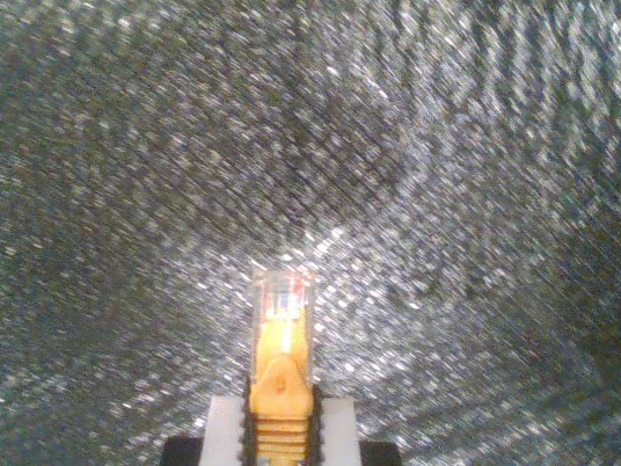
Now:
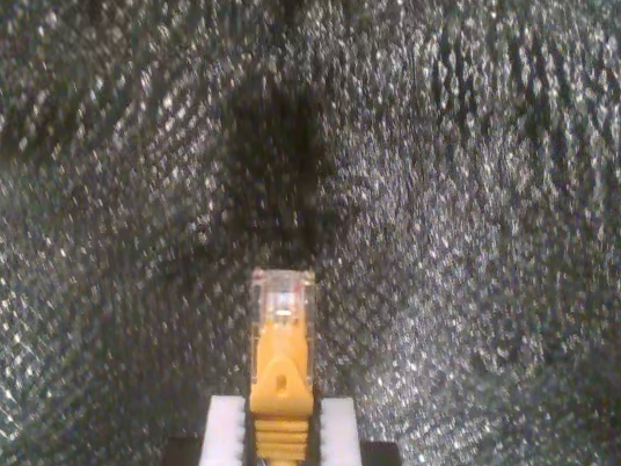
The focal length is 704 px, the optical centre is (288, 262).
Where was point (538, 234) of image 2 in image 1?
[470, 155]
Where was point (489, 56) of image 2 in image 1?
out of view
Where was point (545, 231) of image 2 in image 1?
[479, 151]
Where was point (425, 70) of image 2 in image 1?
out of view
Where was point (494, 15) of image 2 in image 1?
out of view
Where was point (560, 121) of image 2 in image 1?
[511, 20]
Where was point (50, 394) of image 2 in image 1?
out of view
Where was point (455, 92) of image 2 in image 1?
out of view
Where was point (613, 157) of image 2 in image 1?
[568, 67]
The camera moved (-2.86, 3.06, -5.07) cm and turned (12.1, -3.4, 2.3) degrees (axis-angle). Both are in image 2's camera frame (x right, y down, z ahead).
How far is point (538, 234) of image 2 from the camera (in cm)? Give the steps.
In image 1: (470, 155)
Lens distortion: small
With the camera's turn undone = (470, 155) rotated by (-12.1, 3.4, -2.3) degrees = (512, 296)
Parallax in y = 296 - 234 = 62 px
Pixels from centre = 296 - 262 = 34 px
Depth = (focal length × move down - pixels from centre × move ahead) / parallax = (704 × 3.06 - 34 × (-5.07)) / 62 = (2154.24 - (-172.38)) / 62 = 2326.62 / 62 = 37.5 cm
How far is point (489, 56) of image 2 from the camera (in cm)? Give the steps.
In image 1: out of view, so can't triangulate
Depth by eye ≈ 37.2 cm
